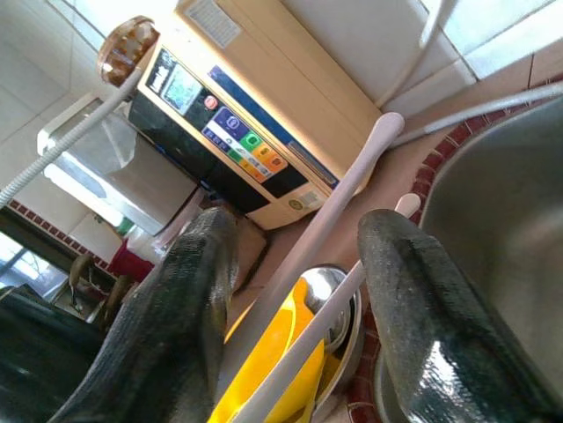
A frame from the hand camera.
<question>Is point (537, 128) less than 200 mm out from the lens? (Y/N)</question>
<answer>N.</answer>
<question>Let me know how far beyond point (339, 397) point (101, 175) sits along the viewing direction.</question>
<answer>The distance from the camera to point (101, 175) exceeds that to point (339, 397) by 256 mm.</answer>
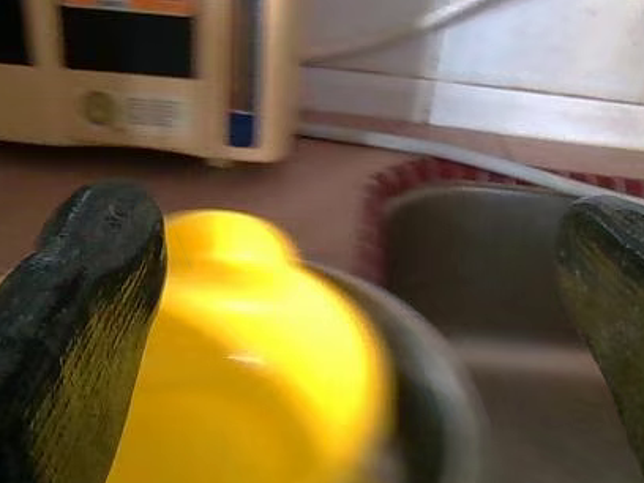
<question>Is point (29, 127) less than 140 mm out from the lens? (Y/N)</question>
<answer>N.</answer>
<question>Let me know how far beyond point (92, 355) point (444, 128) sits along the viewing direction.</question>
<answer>The distance from the camera to point (444, 128) exceeds that to point (92, 355) by 427 mm.</answer>
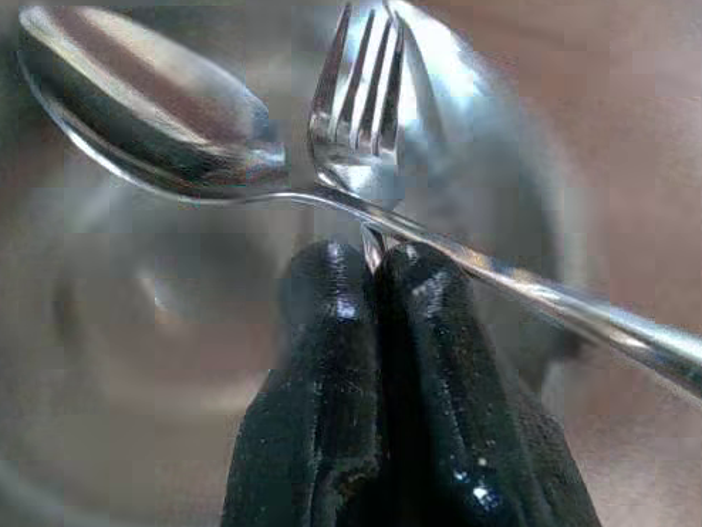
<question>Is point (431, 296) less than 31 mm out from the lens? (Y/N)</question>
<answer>N.</answer>
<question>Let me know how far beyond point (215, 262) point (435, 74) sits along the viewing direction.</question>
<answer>The distance from the camera to point (435, 74) exceeds that to point (215, 262) by 40 mm.</answer>
